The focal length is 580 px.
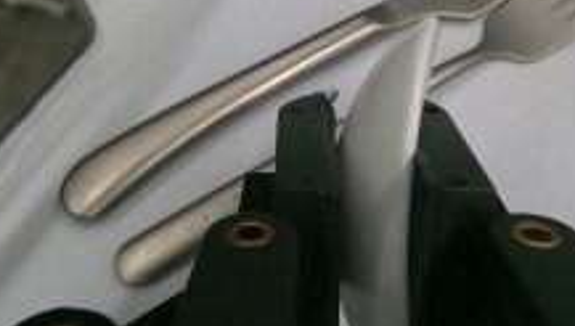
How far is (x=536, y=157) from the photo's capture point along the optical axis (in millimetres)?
168

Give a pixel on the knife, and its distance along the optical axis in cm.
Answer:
(382,19), 18.5 cm

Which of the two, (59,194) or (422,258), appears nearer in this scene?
(422,258)

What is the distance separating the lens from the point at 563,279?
0.063 m

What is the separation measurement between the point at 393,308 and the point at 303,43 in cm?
11.5

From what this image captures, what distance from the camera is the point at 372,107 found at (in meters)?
0.095

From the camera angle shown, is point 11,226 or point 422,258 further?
point 11,226

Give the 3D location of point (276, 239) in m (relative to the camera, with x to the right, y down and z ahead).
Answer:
(-0.001, 0.009, 0.072)

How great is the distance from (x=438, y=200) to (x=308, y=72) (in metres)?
0.111

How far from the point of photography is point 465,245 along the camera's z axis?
7.7 centimetres

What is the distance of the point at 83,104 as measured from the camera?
0.596 ft

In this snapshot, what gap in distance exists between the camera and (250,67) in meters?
0.181

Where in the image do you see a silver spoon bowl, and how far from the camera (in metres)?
[382,197], 0.085 metres

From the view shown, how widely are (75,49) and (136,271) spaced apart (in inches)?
3.01

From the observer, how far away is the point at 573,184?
0.165 m

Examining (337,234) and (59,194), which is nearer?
(337,234)

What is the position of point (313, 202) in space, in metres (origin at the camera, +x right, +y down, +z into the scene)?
(0.004, 0.005, 0.079)

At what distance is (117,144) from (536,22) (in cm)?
14.1

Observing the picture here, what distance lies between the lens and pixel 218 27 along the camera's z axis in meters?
0.191
